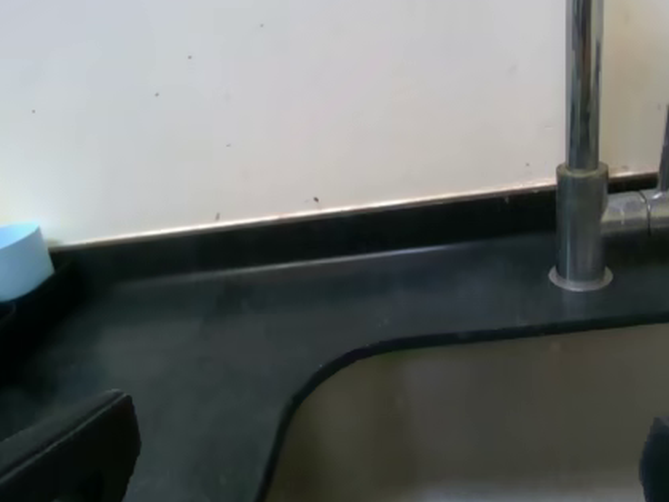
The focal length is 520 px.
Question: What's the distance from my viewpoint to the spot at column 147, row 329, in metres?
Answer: About 0.481 m.

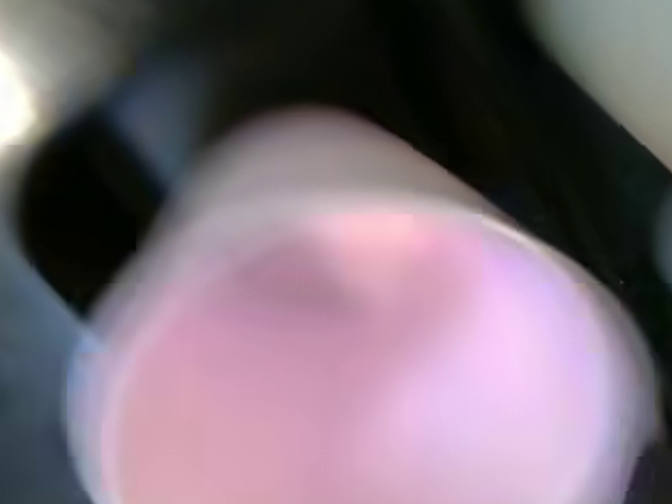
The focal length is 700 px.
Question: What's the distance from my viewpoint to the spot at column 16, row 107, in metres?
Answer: About 0.158 m.

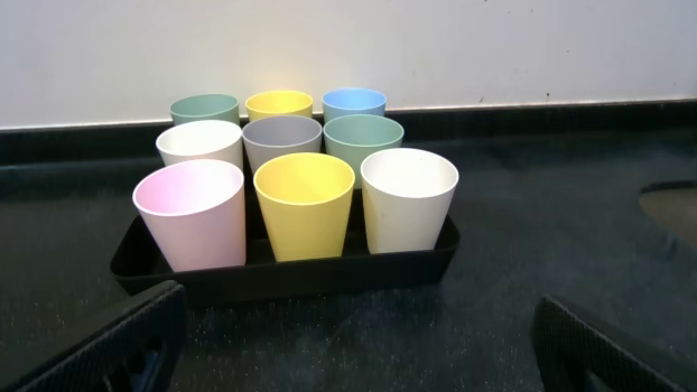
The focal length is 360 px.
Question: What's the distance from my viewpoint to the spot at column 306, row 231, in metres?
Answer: About 0.259 m.

